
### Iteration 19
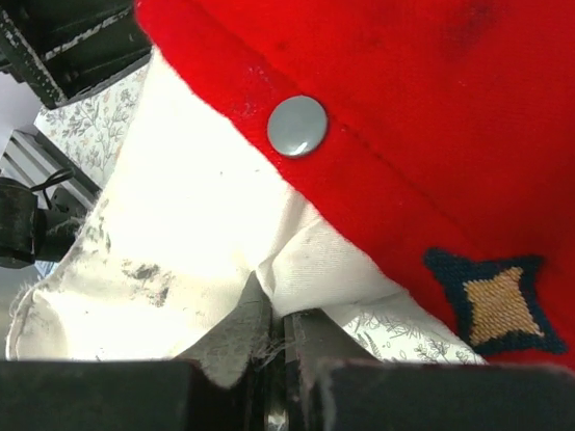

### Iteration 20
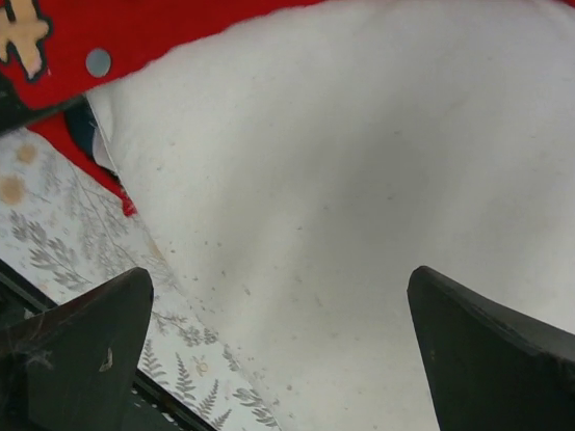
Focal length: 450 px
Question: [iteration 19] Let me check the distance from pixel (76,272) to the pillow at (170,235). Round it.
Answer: 0.05 m.

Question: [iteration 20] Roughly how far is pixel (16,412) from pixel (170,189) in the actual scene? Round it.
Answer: 0.16 m.

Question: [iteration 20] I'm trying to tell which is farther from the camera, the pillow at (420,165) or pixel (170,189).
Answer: Pixel (170,189).

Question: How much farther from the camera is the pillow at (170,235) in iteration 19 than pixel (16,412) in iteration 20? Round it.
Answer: 0.07 m.

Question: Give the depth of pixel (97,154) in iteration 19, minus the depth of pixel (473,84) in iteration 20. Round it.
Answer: 0.41 m.

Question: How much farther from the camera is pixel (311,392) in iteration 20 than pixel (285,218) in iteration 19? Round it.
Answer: 0.10 m.

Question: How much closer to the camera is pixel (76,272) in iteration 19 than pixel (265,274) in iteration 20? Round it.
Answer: 0.05 m.

